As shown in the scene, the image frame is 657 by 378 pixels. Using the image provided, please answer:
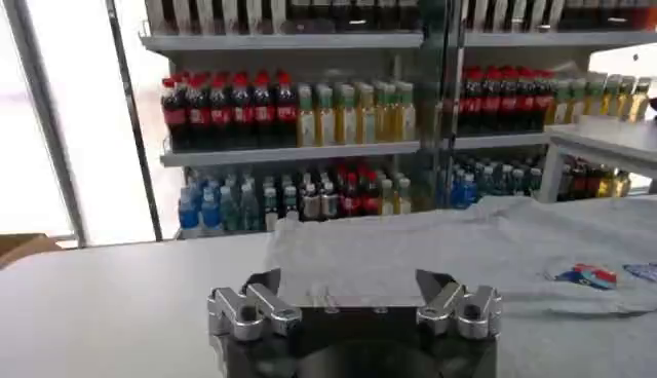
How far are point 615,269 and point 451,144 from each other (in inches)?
32.79

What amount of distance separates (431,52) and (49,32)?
1.64 meters

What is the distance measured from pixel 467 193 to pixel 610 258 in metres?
0.99

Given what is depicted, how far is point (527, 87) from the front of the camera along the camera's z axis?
1.26 m

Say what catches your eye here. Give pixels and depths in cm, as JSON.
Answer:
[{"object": "shirt", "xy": [462, 241], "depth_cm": 40.2}]

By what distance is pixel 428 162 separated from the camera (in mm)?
1210

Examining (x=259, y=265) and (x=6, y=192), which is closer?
(x=259, y=265)

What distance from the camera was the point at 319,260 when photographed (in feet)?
1.21

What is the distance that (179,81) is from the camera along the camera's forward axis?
3.690 feet

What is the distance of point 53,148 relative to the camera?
162.0cm

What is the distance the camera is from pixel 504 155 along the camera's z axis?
4.949 ft

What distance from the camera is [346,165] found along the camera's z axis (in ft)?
4.49

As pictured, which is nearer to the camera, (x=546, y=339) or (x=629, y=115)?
(x=546, y=339)

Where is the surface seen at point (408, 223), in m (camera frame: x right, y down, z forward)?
(0.104, 0.040, 0.450)

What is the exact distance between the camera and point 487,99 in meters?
1.25

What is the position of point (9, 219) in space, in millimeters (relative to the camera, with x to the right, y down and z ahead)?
(-1657, 135, 1745)

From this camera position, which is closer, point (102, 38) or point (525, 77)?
point (525, 77)

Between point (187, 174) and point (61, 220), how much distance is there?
3.007 feet
